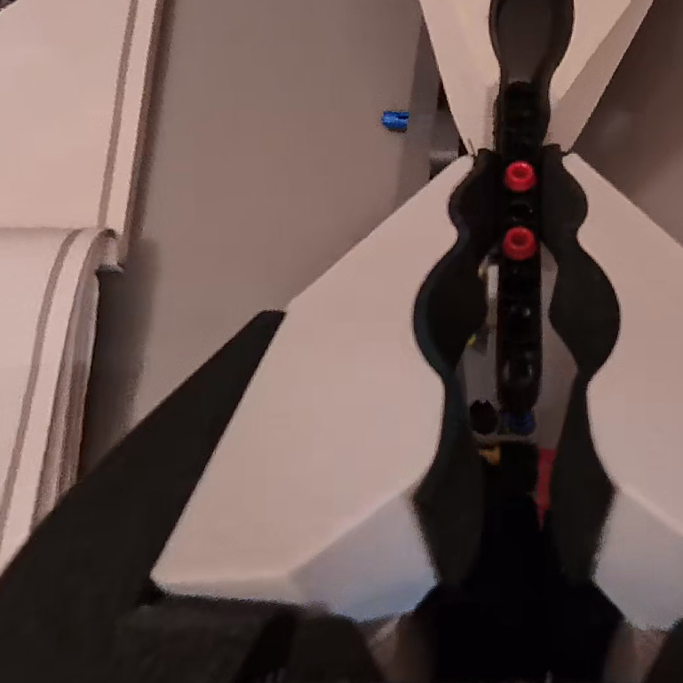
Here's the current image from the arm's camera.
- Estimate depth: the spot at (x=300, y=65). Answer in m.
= 0.216
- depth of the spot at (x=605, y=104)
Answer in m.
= 0.195
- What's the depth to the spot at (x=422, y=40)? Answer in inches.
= 8.3
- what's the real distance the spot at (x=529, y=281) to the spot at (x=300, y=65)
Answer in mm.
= 128
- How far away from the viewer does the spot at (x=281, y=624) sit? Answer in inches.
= 2.7
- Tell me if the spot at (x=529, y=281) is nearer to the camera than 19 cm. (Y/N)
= Y.
